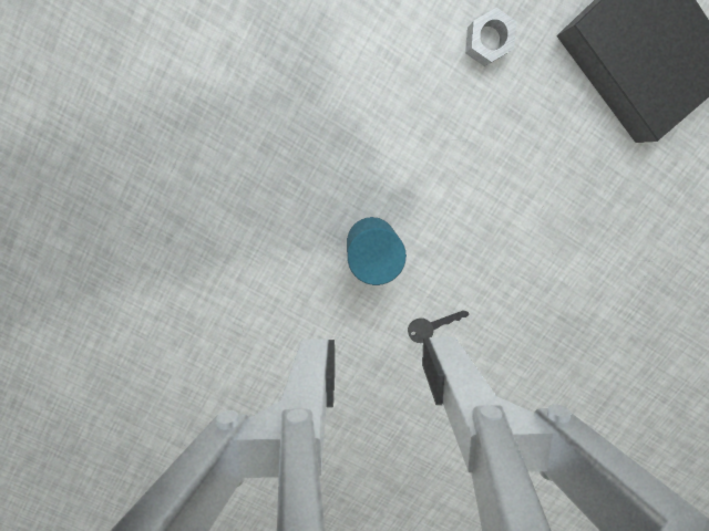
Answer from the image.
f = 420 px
A string stretched from pixel (x=638, y=131) to the nut at (x=503, y=31) would measure 11 centimetres.
Between the key at (x=429, y=326) and the cylinder at (x=374, y=251), the one that comes first in depth is the cylinder.
The actual distance between pixel (x=360, y=195) and the box at (x=644, y=60) is close to 19 centimetres.
The nut at (x=503, y=31) sits 25 centimetres from the camera.
The distance between the camera and pixel (x=447, y=334) comes out to 31 centimetres.
The distance between the camera and the box at (x=644, y=60) comes out to 25 centimetres.
Pixel (x=127, y=17) appears at a camera distance of 25 centimetres.
The z-distance from the camera to pixel (x=358, y=149) is 28 centimetres.
